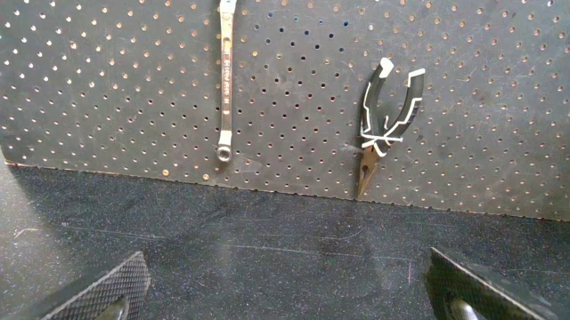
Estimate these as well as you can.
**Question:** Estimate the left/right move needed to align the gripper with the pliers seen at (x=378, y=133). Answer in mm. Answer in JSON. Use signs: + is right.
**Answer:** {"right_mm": 97}

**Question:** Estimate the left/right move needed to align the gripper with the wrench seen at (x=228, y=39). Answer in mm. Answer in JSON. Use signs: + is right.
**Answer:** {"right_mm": -67}

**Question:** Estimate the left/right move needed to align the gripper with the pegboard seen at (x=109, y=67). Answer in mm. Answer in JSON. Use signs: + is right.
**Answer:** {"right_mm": -204}

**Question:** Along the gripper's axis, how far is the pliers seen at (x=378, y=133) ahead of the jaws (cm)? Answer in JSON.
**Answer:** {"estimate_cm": 24.0}

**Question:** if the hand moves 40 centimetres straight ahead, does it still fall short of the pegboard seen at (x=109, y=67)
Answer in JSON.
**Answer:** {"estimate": false}

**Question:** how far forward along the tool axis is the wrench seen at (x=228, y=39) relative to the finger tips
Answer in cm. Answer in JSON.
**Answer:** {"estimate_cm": 24.3}

